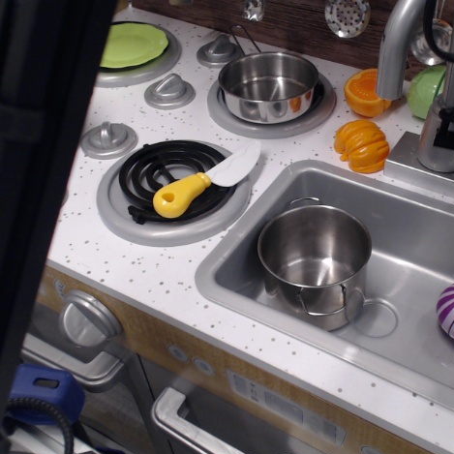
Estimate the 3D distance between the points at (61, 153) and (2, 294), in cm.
4.6
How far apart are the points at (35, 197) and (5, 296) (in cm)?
3.3
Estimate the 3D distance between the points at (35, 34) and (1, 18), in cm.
1.5
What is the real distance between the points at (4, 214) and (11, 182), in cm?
1.0
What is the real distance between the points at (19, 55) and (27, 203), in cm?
4.0
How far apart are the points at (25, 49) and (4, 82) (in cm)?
1.3
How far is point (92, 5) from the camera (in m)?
0.138
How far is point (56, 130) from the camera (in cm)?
15.0
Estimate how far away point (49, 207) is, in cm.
16.2
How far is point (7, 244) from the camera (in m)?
0.160
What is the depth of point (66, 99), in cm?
14.7
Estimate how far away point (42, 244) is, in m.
0.168
